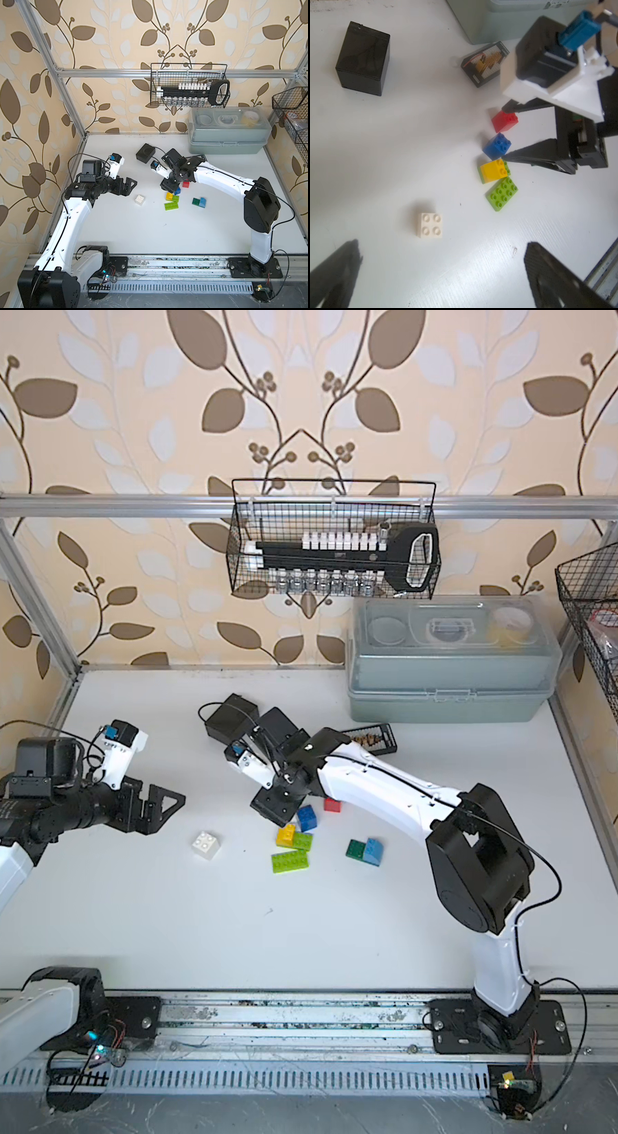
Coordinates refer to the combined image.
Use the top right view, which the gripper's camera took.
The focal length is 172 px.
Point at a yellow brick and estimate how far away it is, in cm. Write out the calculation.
Location: (493, 170)
Opposite edges: (482, 174), (504, 167)
Size in the image = √((504 - 482)² + (174 - 167)²) = 23 px
Physical size ≈ 4.2 cm
Distance from the camera = focal length × physical size / size in the image = 172 × 4.2 / 23 = 31.4 cm
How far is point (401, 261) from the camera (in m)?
0.251
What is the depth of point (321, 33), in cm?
32.8
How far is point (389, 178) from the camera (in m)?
0.282
